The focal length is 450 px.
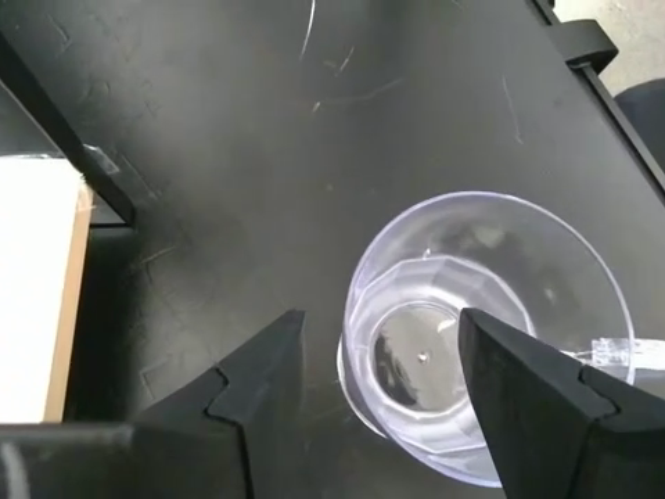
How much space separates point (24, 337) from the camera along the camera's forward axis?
138 millimetres

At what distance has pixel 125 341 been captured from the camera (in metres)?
0.181

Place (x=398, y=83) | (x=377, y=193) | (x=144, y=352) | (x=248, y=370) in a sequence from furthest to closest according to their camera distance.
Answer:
(x=398, y=83) → (x=377, y=193) → (x=144, y=352) → (x=248, y=370)

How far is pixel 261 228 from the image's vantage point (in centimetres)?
20.1

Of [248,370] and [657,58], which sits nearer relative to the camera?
[248,370]

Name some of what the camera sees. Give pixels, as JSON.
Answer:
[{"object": "clear cup", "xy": [420, 358]}]

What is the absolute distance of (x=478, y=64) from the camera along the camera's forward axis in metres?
0.240

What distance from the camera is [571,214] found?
21.2 cm

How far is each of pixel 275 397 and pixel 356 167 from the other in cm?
15.5

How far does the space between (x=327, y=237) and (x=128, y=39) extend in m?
0.148

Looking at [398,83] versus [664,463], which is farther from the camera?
[398,83]

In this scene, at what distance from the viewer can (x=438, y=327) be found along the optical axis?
0.182 m

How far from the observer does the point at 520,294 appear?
14.6 centimetres

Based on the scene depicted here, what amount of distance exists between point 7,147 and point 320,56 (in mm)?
155

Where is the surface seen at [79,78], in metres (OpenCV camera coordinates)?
(-0.123, -0.084, 0.221)

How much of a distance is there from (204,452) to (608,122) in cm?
26.1

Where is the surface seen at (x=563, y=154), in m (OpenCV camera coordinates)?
(0.117, -0.048, 0.224)

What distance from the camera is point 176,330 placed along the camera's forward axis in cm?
18.3
